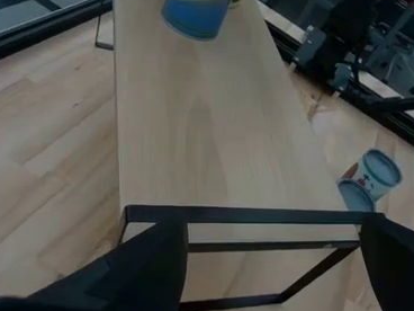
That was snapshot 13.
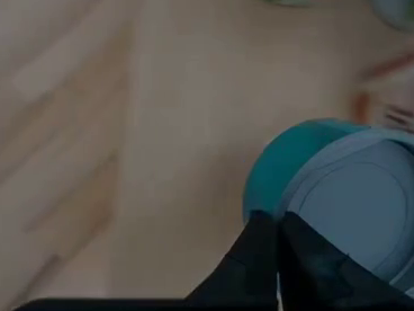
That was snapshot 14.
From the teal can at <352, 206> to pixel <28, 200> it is 229mm.
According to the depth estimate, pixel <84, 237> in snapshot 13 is 374mm from the camera.
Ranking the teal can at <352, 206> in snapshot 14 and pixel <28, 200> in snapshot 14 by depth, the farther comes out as pixel <28, 200> in snapshot 14.
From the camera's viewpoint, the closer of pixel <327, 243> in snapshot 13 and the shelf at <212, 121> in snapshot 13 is pixel <327, 243> in snapshot 13.
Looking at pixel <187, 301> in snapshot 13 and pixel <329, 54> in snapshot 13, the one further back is pixel <329, 54> in snapshot 13.
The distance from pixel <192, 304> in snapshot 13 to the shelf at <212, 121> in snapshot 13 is 185mm.
